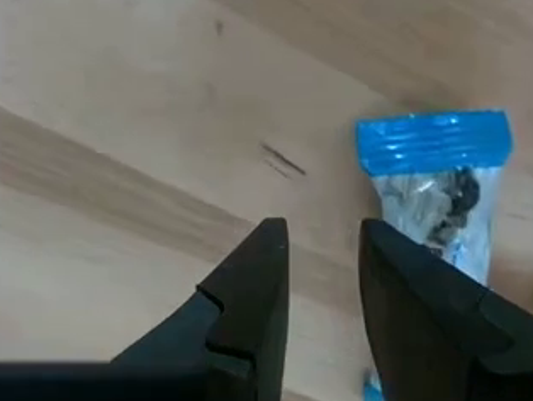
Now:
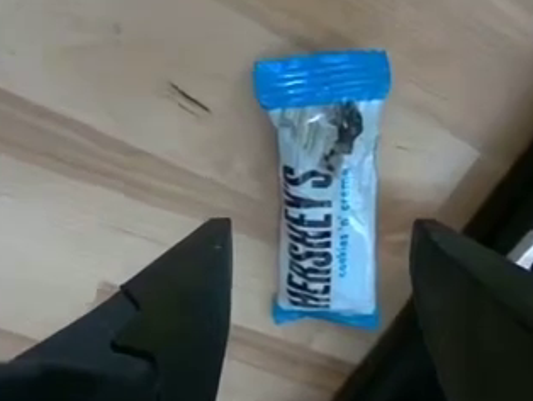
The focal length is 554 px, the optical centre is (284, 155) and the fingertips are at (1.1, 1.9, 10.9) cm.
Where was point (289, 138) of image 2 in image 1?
[395, 207]
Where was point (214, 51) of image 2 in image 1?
[313, 111]
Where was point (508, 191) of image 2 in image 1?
out of view
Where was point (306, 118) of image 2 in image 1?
[415, 186]
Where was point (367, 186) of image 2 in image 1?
[480, 260]
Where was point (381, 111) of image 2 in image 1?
[499, 178]
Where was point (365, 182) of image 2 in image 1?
[478, 256]
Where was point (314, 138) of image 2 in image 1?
[424, 209]
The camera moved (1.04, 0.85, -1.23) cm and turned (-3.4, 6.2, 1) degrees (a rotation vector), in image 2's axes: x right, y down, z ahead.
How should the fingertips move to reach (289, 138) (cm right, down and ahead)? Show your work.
Match in image 1: (395, 207)
Lens distortion: small
Corrected for the turn = (395, 207) rotated by (3.4, -6.2, -1) degrees = (334, 172)
Disparity in x = 334 - 289 = 45 px
Pixels from centre = 334 - 284 = 50 px
Depth = (focal length * move right - pixels from centre * move ahead) / disparity = (554 * 1.04 - 50 * (-1.23)) / 45 = (576.16 - (-61.5)) / 45 = 637.66 / 45 = 14.2 cm
Right of the camera = (x - centre x) * depth / focal length = (289 - 284) * 14.2 / 554 = 0.1 cm
Down from the camera = (y - centre y) * depth / focal length = (138 - 155) * 14.2 / 554 = -0.4 cm
Offset = (right, down, depth) - fingertips = (0.1, -0.4, 14.2) - (1.1, 1.9, 10.9) = (-1.0, -2.3, 3.3) cm
Between the fingers? no
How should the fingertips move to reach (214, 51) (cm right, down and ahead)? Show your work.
Match in image 1: (313, 111)
Lens distortion: small
Corrected for the turn = (313, 111) rotated by (3.4, -6.2, -1) degrees = (252, 78)
Disparity in x = 252 - 214 = 38 px
Pixels from centre = 252 - 284 = -32 px
Depth = (focal length * move right - pixels from centre * move ahead) / disparity = (554 * 1.04 - (-32) * (-1.23)) / 38 = (576.16 - 39.36) / 38 = 536.8 / 38 = 14.1 cm
Right of the camera = (x - centre x) * depth / focal length = (214 - 284) * 14.1 / 554 = -1.8 cm
Down from the camera = (y - centre y) * depth / focal length = (51 - 155) * 14.1 / 554 = -2.6 cm
Offset = (right, down, depth) - fingertips = (-1.8, -2.6, 14.1) - (1.1, 1.9, 10.9) = (-2.9, -4.5, 3.2) cm
Between the fingers? no
